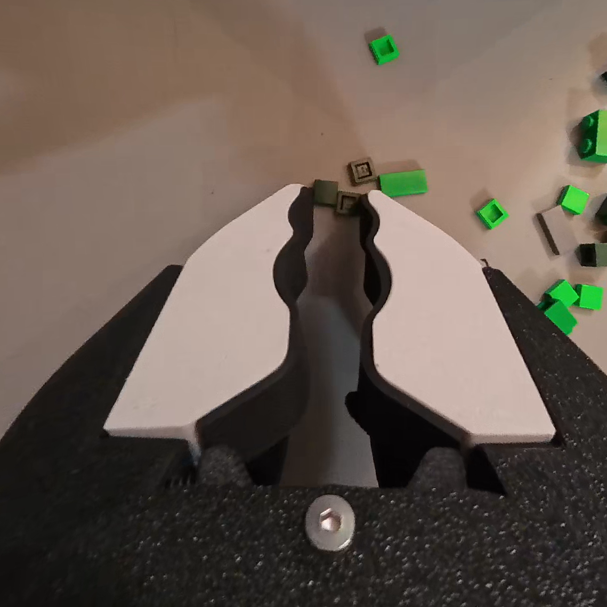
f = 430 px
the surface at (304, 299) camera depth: 146 millimeters
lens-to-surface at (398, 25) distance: 133 millimeters
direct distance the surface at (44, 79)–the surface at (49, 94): 5 millimeters
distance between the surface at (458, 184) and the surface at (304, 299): 66 millimeters
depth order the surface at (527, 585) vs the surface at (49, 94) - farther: The surface at (49, 94)
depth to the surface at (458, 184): 140 millimeters
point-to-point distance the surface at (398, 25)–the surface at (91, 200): 120 millimeters
